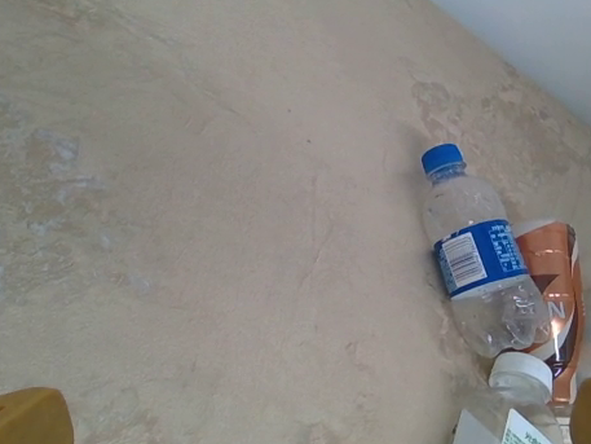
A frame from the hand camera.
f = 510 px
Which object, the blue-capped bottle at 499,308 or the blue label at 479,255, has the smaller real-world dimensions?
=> the blue label
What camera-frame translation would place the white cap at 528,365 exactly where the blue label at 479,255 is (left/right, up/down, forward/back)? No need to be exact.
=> left by 4 centimeters, then up by 8 centimeters, then back by 0 centimeters
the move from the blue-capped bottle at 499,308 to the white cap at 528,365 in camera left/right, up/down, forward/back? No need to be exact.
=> right by 2 centimeters, then down by 4 centimeters, then forward by 1 centimeter
